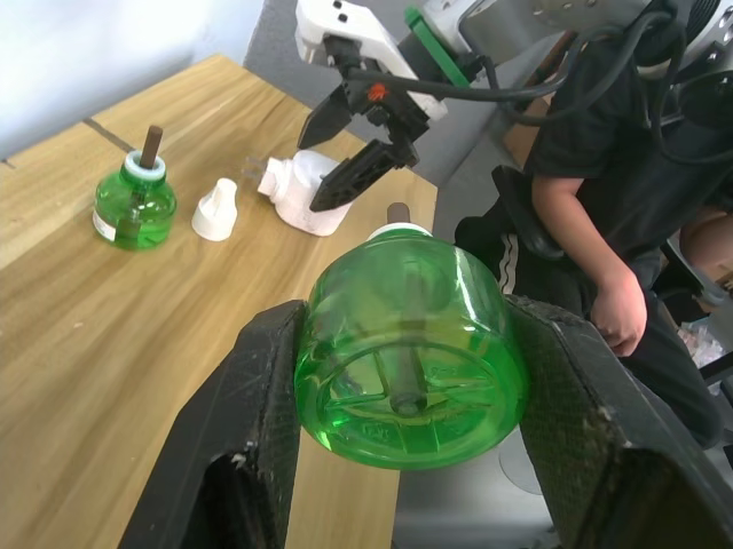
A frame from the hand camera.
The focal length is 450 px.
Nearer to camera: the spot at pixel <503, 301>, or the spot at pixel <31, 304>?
The spot at pixel <503, 301>.
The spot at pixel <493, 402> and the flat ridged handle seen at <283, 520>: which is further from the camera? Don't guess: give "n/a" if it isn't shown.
n/a
